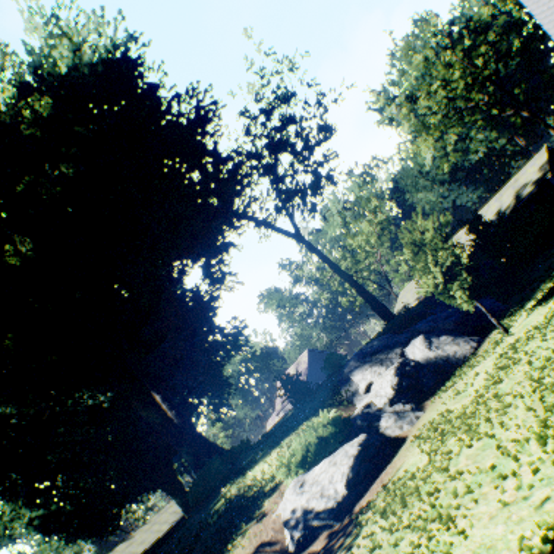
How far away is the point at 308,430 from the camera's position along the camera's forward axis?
15037 mm

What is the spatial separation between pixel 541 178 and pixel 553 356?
34450 mm

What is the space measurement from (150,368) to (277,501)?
30.4 metres

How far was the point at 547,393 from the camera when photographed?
7588mm

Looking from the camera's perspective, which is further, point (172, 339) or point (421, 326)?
point (172, 339)

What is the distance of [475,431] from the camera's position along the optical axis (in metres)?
8.83

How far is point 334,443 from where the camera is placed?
14.4m

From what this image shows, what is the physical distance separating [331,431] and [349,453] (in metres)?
1.73

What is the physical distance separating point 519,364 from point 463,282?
13.6 feet

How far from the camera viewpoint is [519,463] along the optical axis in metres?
6.07

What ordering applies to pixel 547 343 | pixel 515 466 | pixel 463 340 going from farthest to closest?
pixel 463 340, pixel 547 343, pixel 515 466

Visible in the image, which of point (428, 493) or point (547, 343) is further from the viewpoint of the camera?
point (547, 343)

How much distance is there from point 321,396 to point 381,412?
5.27 m

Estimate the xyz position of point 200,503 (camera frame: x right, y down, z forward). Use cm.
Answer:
(-375, 1110, 2206)

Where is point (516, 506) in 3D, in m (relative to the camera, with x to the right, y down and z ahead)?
(2.91, 2.79, 5.26)

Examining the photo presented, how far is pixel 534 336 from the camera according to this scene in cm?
1197

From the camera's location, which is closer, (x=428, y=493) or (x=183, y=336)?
(x=428, y=493)

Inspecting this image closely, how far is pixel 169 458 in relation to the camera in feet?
145

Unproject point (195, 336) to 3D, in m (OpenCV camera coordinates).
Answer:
(-7.02, 5.34, 41.00)

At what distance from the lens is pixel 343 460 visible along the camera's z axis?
12718mm

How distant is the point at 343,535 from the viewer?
9.85m

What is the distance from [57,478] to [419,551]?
37728 millimetres

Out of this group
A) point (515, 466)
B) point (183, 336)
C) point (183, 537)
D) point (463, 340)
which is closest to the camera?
point (515, 466)
